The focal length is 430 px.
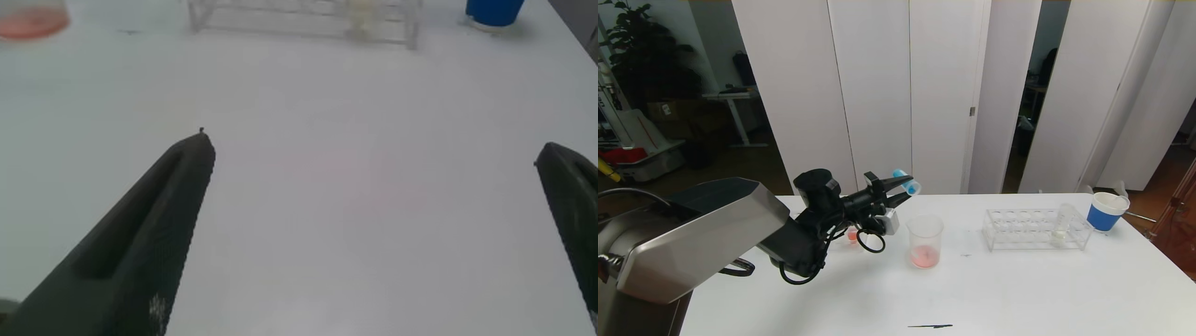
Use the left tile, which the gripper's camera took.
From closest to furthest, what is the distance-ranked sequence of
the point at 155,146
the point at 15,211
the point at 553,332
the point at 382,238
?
the point at 553,332 < the point at 382,238 < the point at 15,211 < the point at 155,146

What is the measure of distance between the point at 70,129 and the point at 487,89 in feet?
1.18

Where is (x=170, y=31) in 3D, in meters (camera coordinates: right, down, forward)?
(-0.134, -0.144, 0.463)

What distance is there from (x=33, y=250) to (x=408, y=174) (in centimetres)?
24.6

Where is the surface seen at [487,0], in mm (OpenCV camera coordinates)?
(209, -185, 452)

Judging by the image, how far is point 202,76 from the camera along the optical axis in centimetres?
40.1

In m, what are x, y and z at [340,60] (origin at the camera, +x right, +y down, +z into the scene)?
(0.043, -0.108, 0.424)

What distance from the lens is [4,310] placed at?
248 millimetres

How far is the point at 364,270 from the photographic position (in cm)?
25.2

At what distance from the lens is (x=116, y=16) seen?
0.49m

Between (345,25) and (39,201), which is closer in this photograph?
(39,201)

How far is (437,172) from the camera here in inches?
12.21

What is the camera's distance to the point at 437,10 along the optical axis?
0.51 m

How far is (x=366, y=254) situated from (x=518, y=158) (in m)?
0.16

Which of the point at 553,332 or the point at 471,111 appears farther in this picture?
the point at 471,111

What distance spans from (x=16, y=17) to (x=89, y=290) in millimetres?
454

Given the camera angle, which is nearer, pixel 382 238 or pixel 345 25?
pixel 382 238

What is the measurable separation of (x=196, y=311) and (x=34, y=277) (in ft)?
0.32

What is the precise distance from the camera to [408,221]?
278 millimetres

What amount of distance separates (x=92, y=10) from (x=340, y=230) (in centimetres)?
40.5

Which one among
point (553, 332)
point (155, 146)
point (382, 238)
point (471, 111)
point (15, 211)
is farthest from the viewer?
point (471, 111)

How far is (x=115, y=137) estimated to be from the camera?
0.34 m

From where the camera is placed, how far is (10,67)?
41.2cm
